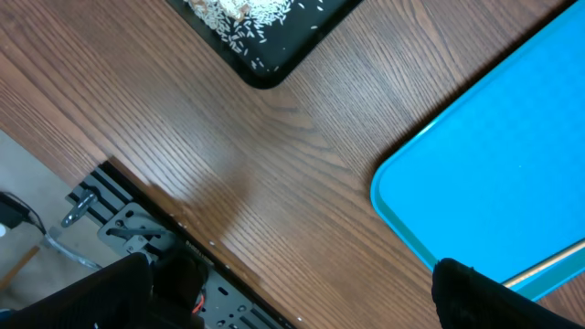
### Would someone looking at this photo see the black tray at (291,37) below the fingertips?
no

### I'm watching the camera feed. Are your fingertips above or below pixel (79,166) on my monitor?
below

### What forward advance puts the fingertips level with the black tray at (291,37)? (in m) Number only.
0.257

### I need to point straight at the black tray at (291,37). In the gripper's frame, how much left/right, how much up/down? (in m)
0.003 left / 0.057 up

